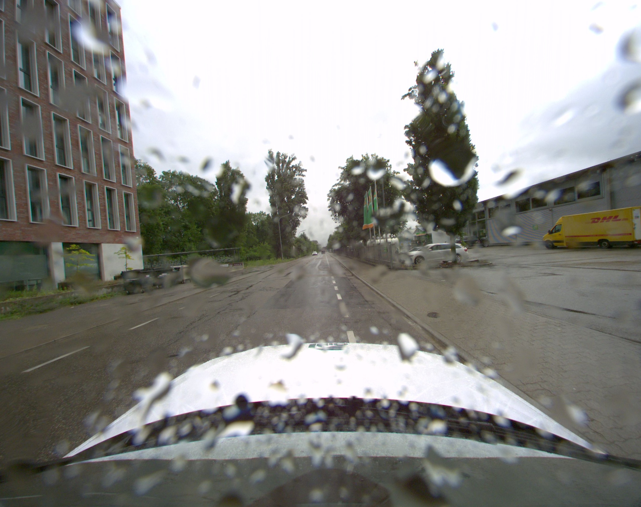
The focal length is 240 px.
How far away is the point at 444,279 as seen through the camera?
950 cm

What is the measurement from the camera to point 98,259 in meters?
15.6

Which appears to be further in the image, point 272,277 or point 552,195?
point 552,195

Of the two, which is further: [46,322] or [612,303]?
[46,322]

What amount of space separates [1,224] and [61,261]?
2875mm

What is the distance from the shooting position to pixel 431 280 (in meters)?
9.55

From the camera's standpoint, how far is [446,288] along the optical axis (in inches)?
300

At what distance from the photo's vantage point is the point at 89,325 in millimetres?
6527

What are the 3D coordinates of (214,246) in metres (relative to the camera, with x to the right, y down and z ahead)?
(-26.18, -1.38, 56.71)

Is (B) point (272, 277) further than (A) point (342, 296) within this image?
Yes

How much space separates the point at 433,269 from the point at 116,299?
16.5 m

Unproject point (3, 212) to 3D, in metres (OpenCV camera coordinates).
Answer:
(-15.39, -1.87, 11.49)

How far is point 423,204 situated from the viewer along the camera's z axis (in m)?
15.2

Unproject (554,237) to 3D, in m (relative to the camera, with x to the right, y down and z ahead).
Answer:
(19.58, -1.26, 20.48)

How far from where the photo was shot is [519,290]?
256 inches

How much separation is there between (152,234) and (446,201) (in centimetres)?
4538

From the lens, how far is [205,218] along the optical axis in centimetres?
6045

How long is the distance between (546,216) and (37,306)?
40.4 meters

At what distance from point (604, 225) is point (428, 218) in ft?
41.8

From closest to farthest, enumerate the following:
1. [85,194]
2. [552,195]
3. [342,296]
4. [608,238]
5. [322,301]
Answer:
[322,301], [342,296], [85,194], [608,238], [552,195]

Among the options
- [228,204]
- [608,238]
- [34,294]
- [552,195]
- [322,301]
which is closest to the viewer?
[322,301]

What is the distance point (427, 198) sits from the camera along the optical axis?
1426 centimetres

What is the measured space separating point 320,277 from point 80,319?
1017 centimetres
